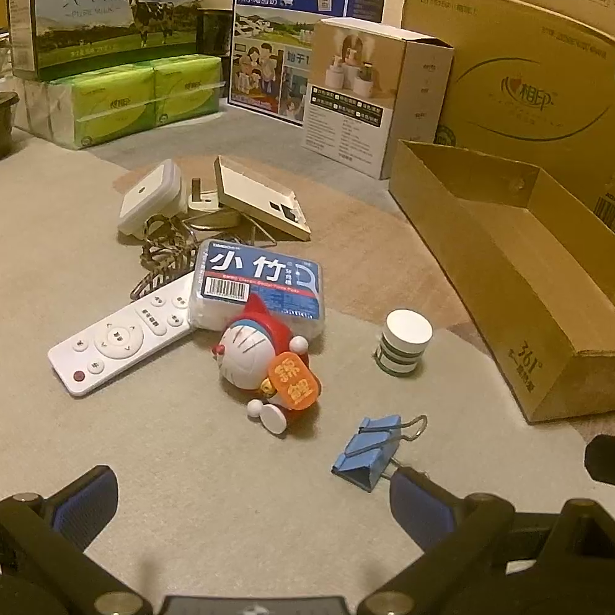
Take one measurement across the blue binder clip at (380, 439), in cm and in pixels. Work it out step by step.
Physical span ≈ 4.4 cm
Endpoints: (347, 480), (400, 417)
Span in the image = √((400 - 347)² + (480 - 417)²) = 82 px
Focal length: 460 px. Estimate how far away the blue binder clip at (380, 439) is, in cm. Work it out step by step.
Distance from the camera = focal length × physical span / span in the image = 460 × 4.4 / 82 = 24.7 cm
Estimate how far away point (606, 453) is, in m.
0.139
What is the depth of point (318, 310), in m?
0.285
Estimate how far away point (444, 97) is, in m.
0.510
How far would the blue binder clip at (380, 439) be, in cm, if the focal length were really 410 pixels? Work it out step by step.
Distance from the camera = focal length × physical span / span in the image = 410 × 4.4 / 82 = 22.0 cm
